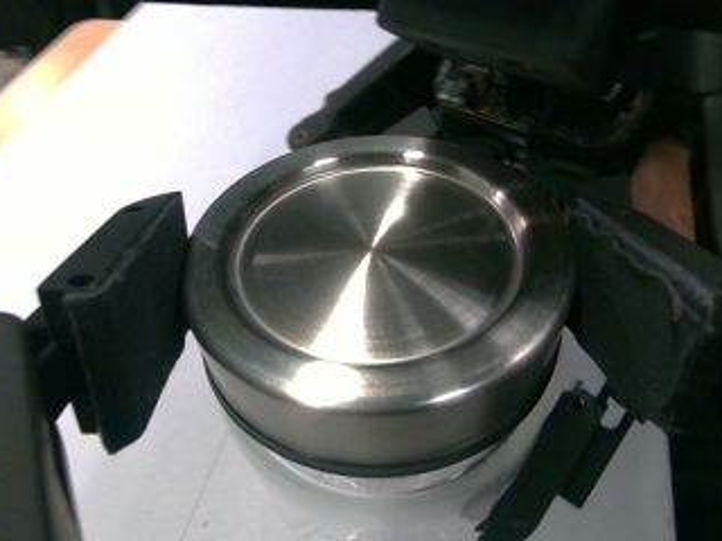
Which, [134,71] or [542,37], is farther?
[134,71]

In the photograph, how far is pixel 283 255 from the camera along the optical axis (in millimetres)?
93

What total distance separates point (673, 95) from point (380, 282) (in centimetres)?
7.8

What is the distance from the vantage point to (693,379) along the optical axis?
71mm

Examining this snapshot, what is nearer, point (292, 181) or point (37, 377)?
point (37, 377)

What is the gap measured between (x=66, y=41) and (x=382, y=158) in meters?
0.590

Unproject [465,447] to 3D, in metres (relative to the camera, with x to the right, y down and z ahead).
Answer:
(0.018, 0.030, 0.083)

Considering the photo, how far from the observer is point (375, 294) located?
3.38 inches

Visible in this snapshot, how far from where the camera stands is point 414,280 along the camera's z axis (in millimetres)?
87

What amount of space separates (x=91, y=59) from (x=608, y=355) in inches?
21.86

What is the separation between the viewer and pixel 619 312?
0.084m

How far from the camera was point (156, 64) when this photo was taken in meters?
0.465

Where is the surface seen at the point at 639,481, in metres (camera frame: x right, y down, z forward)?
(0.121, 0.092, 0.215)

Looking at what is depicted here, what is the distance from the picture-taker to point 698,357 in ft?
0.228

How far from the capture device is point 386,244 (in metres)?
0.093

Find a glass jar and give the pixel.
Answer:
(364, 479)

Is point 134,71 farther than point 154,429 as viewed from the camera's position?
Yes

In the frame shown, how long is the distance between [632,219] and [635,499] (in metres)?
0.178
